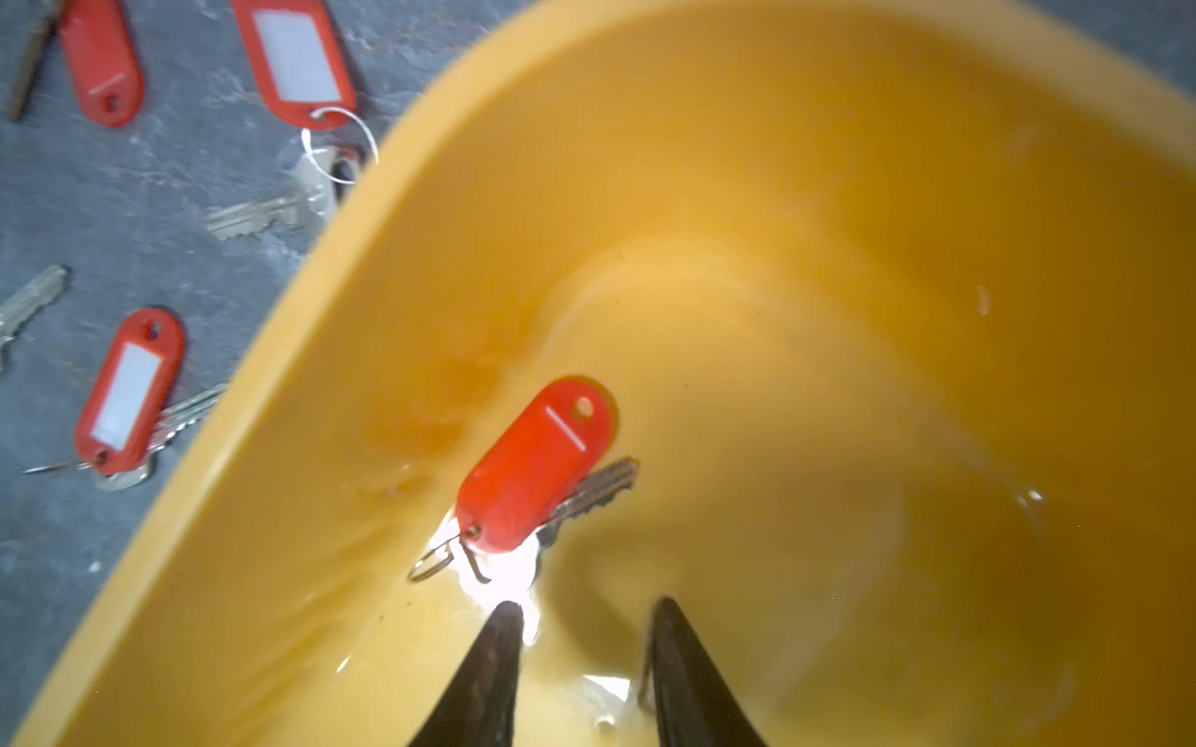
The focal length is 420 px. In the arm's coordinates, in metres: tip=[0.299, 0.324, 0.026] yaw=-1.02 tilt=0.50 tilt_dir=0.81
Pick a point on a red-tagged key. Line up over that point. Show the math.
Red-tagged key: pixel (554, 442)
Going straight down, the gripper lands at: (595, 582)
Offset right in the picture ≈ -0.010 m
Offset up in the picture ≈ 0.033 m
Picture right, in the arm's axes = (cos(yaw), sin(yaw)) = (cos(-1.02), sin(-1.02)) = (0.523, -0.852)
Picture up, in the arm's axes = (-sin(yaw), cos(yaw)) = (0.852, 0.523)
Move = offset right · picture right + offset up · picture up = -0.010 · (0.523, -0.852) + 0.033 · (0.852, 0.523) = (0.023, 0.026) m
New position = tip + move = (0.299, 0.324) + (0.023, 0.026) = (0.322, 0.350) m
Length of the move = √(0.023² + 0.026²) = 0.035 m
Lined up before the move (within 0.02 m)? 0.035 ≥ 0.02, so no
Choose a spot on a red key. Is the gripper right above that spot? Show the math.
Red key: pixel (301, 73)
Going straight down, the gripper lands at: (595, 582)
Offset right in the picture ≈ -0.079 m
Offset up in the picture ≈ 0.125 m
Picture right, in the arm's axes = (cos(yaw), sin(yaw)) = (cos(-1.02), sin(-1.02)) = (0.523, -0.852)
Picture up, in the arm's axes = (-sin(yaw), cos(yaw)) = (0.852, 0.523)
Move = offset right · picture right + offset up · picture up = -0.079 · (0.523, -0.852) + 0.125 · (0.852, 0.523) = (0.065, 0.133) m
New position = tip + move = (0.299, 0.324) + (0.065, 0.133) = (0.364, 0.457) m
Length of the move = √(0.065² + 0.133²) = 0.148 m
Lined up (within 0.02 m)? 0.148 ≥ 0.02, so no
